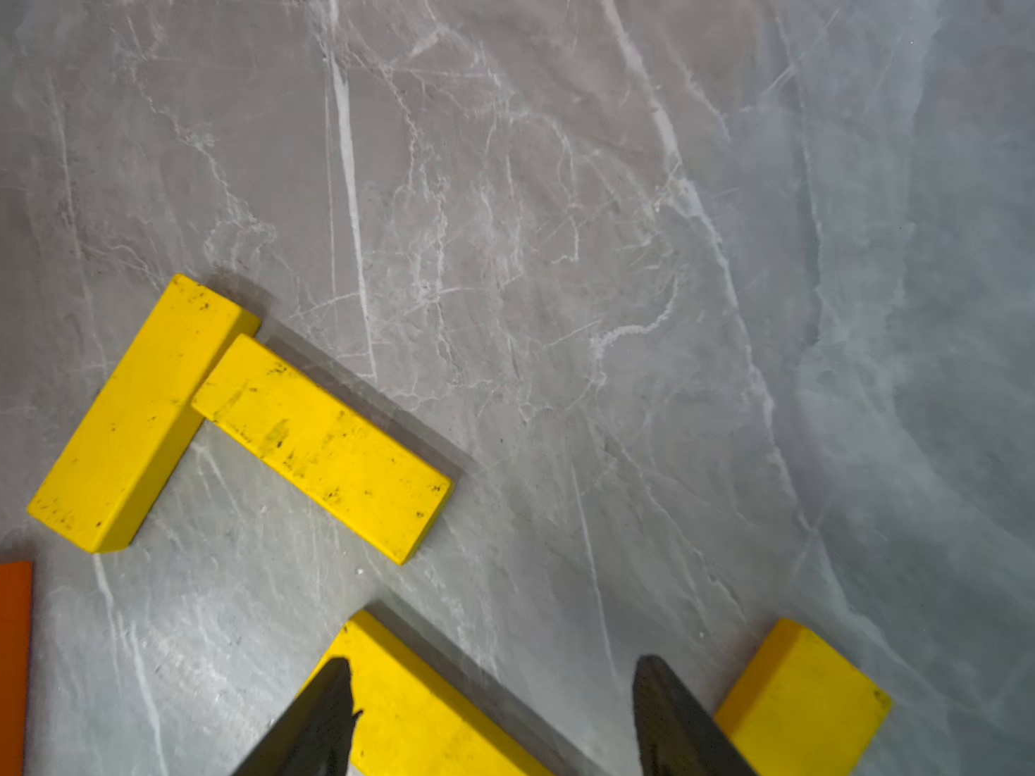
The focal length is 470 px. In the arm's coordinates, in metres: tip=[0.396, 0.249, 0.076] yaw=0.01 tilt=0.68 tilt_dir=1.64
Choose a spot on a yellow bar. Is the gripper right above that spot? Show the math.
Yellow bar: pixel (435, 755)
Going straight down, the gripper lands at: (505, 620)
Offset right in the picture ≈ -0.020 m
Offset up in the picture ≈ -0.034 m
Picture right, in the arm's axes = (cos(yaw), sin(yaw)) = (cos(0.01), sin(0.01)) = (1.000, 0.010)
Picture up, in the arm's axes = (-sin(yaw), cos(yaw)) = (-0.010, 1.000)
Move = offset right * picture right + offset up * picture up = -0.020 * (1.000, 0.010) + (-0.034) * (-0.010, 1.000) = (-0.020, -0.034) m
Target = tip + move = (0.396, 0.249) + (-0.020, -0.034) = (0.376, 0.215) m
Length of the move = sqrt((-0.020)^2 + (-0.034)^2) = 0.039 m
Lined up (within 0.02 m)? 0.039 >= 0.02, so no
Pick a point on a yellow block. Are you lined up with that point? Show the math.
Yellow block: pixel (96, 494)
Going straight down, the gripper lands at: (505, 620)
Offset right in the picture ≈ -0.136 m
Offset up in the picture ≈ 0.037 m
Picture right, in the arm's axes = (cos(yaw), sin(yaw)) = (cos(0.01), sin(0.01)) = (1.000, 0.010)
Picture up, in the arm's axes = (-sin(yaw), cos(yaw)) = (-0.010, 1.000)
Move = offset right * picture right + offset up * picture up = -0.136 * (1.000, 0.010) + 0.037 * (-0.010, 1.000) = (-0.136, 0.036) m
Target = tip + move = (0.396, 0.249) + (-0.136, 0.036) = (0.260, 0.285) m
Length of the move = sqrt((-0.136)^2 + 0.036^2) = 0.141 m
Lined up (within 0.02 m)? 0.141 >= 0.02, so no
